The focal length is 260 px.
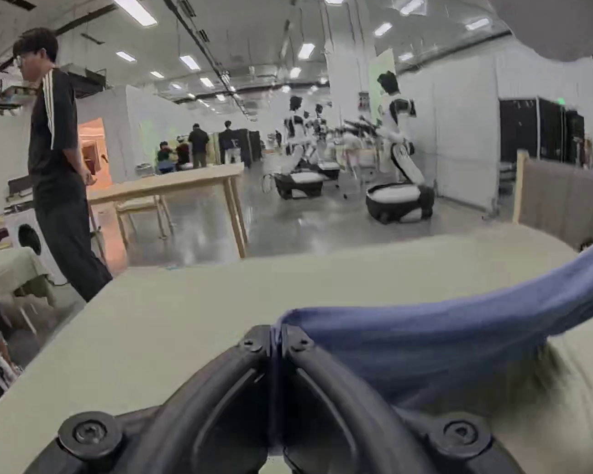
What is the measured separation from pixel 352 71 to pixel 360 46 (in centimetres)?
67.7

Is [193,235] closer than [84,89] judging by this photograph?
Yes

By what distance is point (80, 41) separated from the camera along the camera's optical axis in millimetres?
4068

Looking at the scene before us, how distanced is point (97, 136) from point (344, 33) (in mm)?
7021

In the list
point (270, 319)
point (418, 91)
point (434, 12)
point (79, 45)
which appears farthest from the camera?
point (434, 12)

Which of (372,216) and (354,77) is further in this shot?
(354,77)

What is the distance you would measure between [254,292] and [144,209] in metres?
2.349

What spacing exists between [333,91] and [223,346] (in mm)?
5944

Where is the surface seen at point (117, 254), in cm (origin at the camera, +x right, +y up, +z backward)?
(-191.1, -22.9, -234.3)

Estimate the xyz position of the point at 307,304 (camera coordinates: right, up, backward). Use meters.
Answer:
(0.033, -0.199, -0.743)

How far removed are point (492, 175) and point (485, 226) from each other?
0.615m

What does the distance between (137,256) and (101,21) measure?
22.341ft

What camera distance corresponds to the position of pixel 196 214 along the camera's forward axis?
3682 mm

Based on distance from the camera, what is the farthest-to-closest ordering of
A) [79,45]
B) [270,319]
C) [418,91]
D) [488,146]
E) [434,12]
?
[434,12] → [79,45] → [418,91] → [488,146] → [270,319]

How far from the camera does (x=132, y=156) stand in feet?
18.237

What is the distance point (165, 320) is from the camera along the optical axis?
690 mm

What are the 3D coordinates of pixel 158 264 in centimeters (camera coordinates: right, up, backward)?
(-123.1, -26.6, -210.4)

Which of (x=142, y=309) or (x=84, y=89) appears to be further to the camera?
(x=84, y=89)

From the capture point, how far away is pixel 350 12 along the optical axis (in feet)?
14.404

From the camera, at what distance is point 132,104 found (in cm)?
523.7

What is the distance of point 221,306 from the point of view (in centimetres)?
75.9

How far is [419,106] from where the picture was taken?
9.952ft

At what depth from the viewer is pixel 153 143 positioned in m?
6.413
